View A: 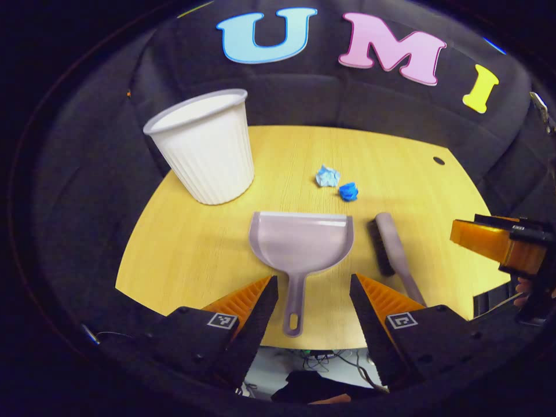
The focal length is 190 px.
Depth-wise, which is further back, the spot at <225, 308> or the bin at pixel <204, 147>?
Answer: The bin at pixel <204, 147>
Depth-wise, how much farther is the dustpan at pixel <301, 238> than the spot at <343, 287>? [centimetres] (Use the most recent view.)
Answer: 6.7 centimeters
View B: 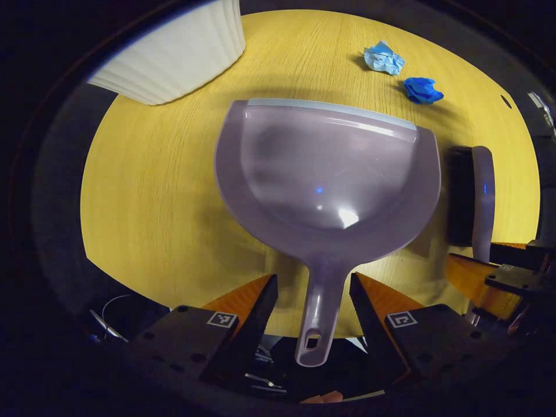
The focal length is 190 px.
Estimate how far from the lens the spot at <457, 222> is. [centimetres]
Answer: 14.5 centimeters
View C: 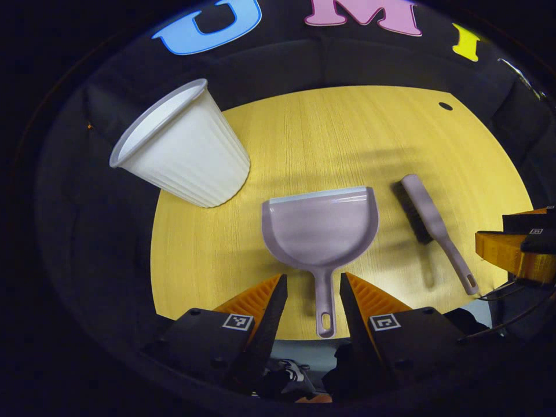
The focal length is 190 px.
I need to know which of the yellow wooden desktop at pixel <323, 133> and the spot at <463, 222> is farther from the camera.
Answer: The yellow wooden desktop at pixel <323, 133>
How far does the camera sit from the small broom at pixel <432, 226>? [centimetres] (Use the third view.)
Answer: 21.1 centimeters
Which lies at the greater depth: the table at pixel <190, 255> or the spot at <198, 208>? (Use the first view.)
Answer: The spot at <198, 208>
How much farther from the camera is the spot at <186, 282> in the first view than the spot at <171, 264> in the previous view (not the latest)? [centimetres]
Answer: 13.2 centimeters
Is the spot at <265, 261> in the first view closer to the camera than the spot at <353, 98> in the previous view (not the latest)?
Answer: No
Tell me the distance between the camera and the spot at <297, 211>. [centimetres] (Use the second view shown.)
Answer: 17.1 centimeters
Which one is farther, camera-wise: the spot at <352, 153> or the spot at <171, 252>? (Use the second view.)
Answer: The spot at <171, 252>
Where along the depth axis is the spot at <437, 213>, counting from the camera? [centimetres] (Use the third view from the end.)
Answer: 34.7 centimeters
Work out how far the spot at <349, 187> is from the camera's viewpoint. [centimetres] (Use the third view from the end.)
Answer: 39.8 centimeters
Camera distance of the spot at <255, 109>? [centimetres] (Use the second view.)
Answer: 17.2 centimeters
